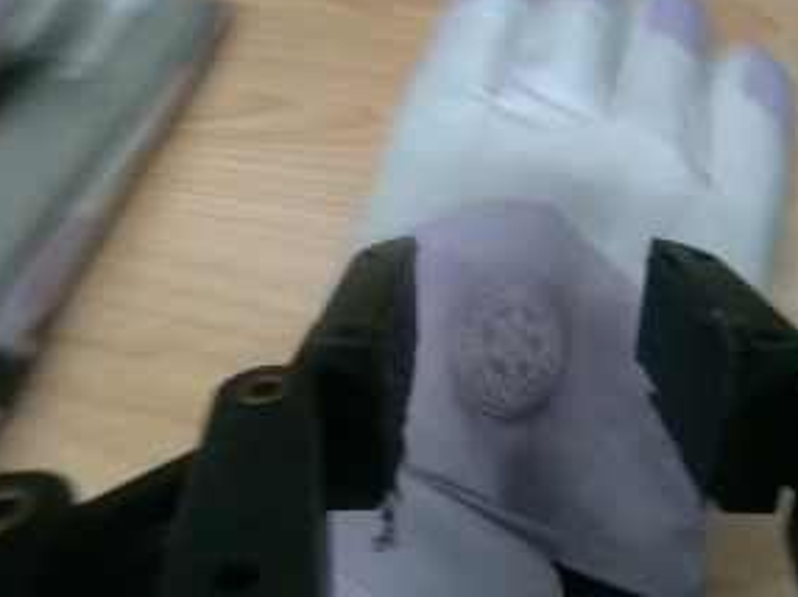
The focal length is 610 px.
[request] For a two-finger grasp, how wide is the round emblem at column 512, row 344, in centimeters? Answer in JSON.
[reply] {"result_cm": 2.1}
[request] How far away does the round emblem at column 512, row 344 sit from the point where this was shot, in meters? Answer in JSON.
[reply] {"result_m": 0.115}
